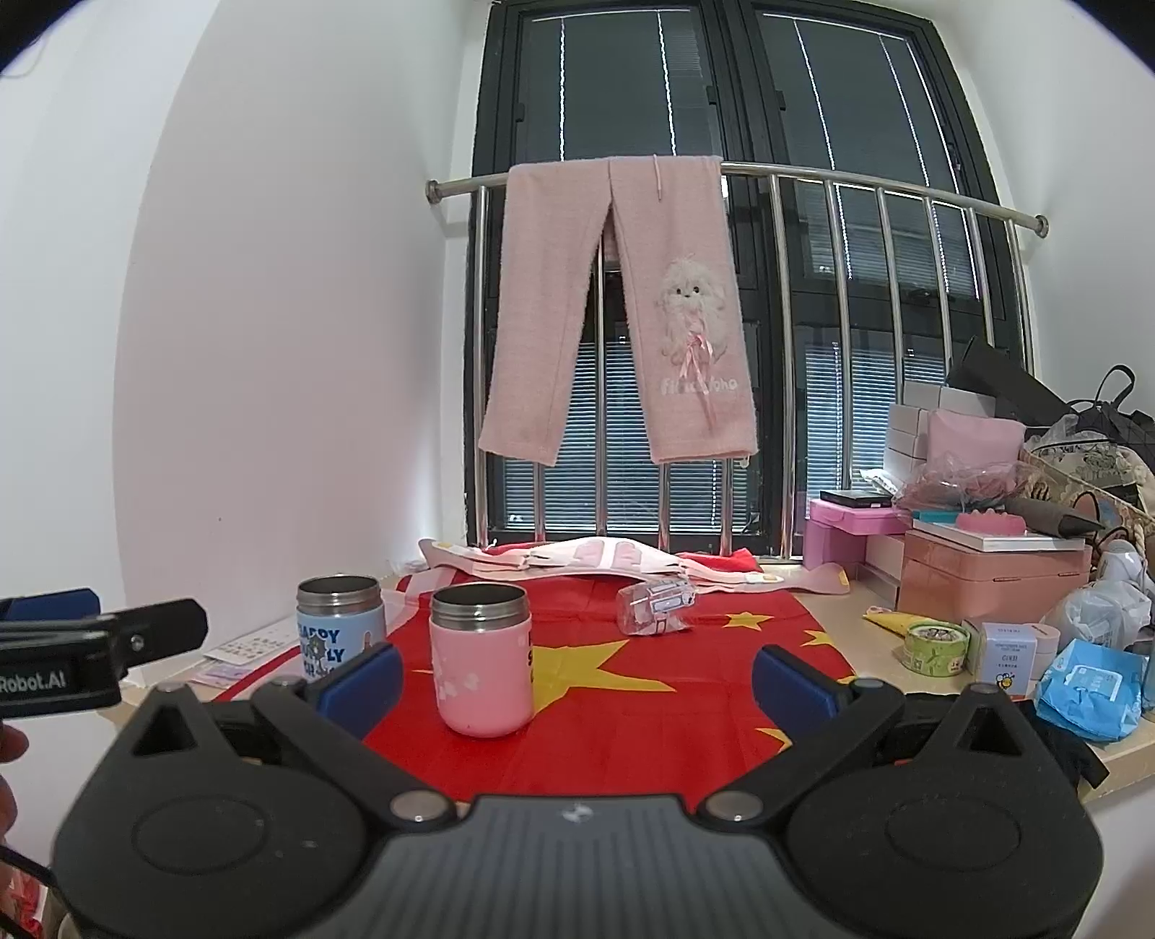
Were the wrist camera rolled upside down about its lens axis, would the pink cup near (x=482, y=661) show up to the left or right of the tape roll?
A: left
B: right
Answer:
B: right
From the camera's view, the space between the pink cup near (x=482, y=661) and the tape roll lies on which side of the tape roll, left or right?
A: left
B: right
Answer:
A: left
